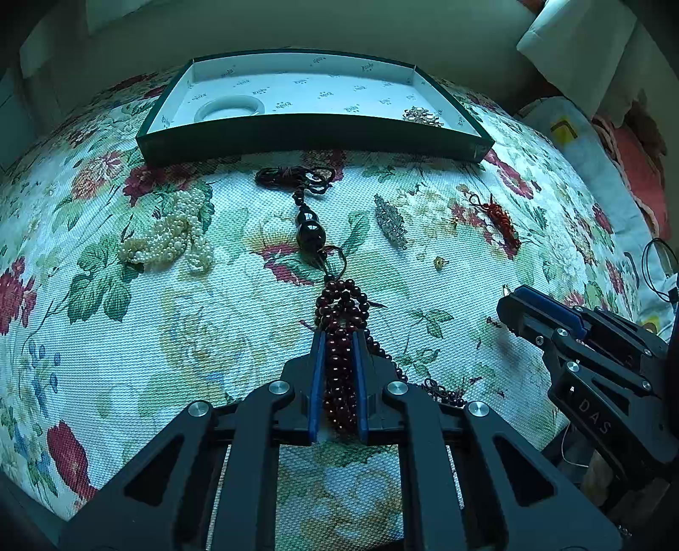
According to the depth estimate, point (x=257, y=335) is 126 millimetres from the camera.
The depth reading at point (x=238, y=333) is 124 millimetres.
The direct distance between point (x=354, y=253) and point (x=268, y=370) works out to 84 millimetres.
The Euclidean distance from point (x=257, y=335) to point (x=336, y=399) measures 50 millimetres.
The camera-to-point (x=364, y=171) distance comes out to 196 millimetres.
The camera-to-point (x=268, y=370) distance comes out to 119 millimetres.
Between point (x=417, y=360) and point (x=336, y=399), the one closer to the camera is point (x=336, y=399).
